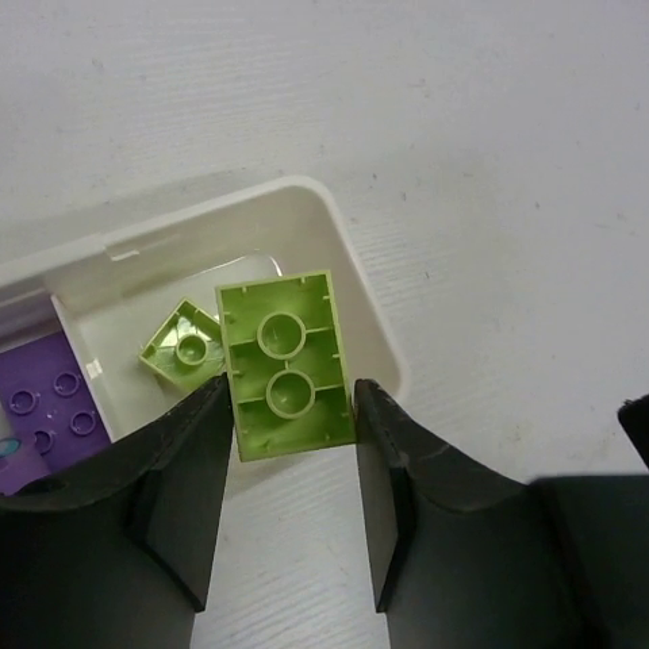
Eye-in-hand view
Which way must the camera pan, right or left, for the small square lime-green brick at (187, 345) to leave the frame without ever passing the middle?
Right

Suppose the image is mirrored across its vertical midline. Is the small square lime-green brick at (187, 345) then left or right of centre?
Right

